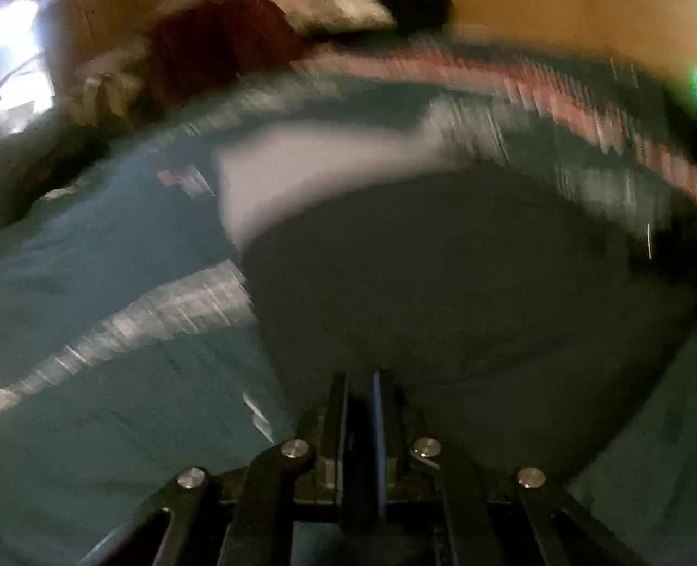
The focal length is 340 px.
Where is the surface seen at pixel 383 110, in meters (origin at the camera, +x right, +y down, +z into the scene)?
(0.052, -0.269, 0.470)

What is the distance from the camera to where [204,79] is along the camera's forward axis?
1.033 m

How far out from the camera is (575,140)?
1.170 ft

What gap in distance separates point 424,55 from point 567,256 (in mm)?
871

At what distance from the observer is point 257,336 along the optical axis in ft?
0.640

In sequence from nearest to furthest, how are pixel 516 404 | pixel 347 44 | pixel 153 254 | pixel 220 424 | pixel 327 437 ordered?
pixel 327 437 < pixel 516 404 < pixel 220 424 < pixel 153 254 < pixel 347 44

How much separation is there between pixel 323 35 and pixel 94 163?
1081 mm

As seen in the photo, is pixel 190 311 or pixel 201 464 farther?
pixel 190 311

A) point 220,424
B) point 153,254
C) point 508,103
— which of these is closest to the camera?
point 220,424

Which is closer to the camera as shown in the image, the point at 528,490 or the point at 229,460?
the point at 528,490

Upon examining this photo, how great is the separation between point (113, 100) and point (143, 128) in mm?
137

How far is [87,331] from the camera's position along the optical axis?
0.214 metres

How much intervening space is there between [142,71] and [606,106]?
1.086 metres

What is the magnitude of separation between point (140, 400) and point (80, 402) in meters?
0.060

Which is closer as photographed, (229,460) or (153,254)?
(229,460)

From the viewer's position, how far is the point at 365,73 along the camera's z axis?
0.727 m

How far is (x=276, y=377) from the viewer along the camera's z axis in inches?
6.83

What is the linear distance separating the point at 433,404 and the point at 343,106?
0.520 metres

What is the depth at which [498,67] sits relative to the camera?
563mm

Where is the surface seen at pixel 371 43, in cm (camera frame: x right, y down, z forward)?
(7.9, -94.4, 106.6)

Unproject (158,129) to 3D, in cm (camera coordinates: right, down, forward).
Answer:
(-48.8, -40.1, 69.4)

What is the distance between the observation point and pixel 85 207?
406 mm

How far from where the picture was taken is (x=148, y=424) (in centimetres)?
15.6
